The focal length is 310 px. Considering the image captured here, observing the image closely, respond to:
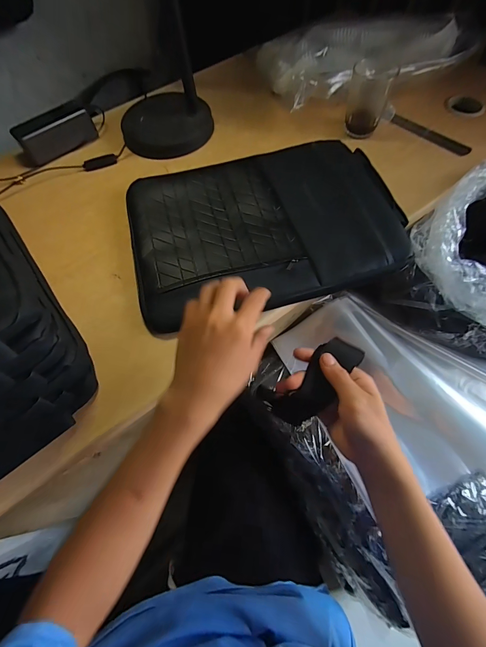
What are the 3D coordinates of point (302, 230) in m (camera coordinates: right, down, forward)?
(0.085, -0.132, 0.434)

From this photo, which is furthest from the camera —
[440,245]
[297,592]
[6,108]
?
[6,108]

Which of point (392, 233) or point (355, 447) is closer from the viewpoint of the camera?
point (355, 447)

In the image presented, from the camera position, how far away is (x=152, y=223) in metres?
0.442

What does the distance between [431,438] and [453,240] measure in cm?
28.2

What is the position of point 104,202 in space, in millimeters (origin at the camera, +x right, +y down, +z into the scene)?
(-227, -199, 503)

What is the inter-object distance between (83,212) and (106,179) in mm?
82

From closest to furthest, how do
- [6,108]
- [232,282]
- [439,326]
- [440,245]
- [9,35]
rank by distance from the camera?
[232,282], [440,245], [439,326], [9,35], [6,108]

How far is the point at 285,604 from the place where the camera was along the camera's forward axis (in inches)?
14.31

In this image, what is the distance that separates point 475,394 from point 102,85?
1.351m

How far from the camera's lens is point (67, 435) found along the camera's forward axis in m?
0.336

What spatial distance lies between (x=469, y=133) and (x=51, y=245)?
2.388 feet

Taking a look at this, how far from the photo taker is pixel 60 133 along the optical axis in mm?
544

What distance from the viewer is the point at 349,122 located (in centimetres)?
53.2

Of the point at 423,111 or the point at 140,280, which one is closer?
the point at 140,280

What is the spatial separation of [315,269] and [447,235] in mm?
195

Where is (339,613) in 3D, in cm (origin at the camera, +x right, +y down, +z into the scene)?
(11.9, 36.0, 37.8)

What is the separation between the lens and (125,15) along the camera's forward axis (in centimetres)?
96.4

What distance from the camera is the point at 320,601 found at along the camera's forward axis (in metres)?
0.375

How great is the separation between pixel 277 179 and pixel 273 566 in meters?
0.560

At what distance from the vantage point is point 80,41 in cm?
91.9

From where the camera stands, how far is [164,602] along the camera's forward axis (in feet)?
1.262
